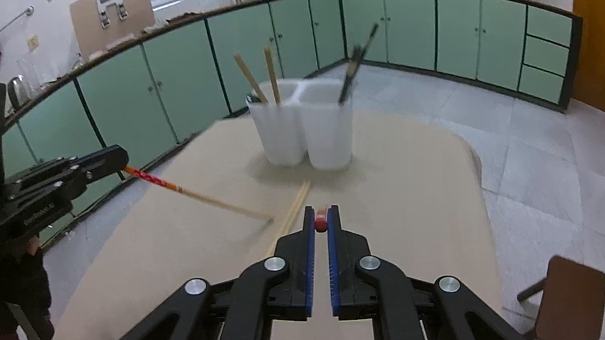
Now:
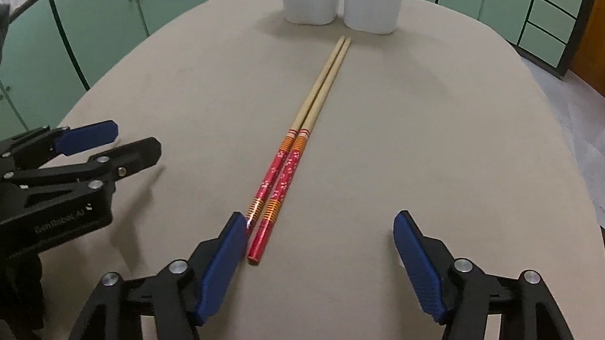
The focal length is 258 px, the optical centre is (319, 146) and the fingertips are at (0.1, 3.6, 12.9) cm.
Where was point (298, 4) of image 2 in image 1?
[274, 152]
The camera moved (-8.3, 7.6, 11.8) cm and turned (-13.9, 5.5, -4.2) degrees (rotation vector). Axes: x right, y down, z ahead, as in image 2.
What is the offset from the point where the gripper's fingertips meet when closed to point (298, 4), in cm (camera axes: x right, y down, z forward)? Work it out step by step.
Same point in image 1: (274, 152)
Lens distortion: too large to triangulate
Depth: about 27.7 cm
Right of the camera: about -2.5 cm
Down from the camera: about -17.1 cm
Offset = (right, down, depth) - fingertips = (-2.5, -17.1, 27.7) - (0.1, 3.6, 12.9) = (-2.6, -20.7, 14.8) cm
Is that point where the fingertips would close? no
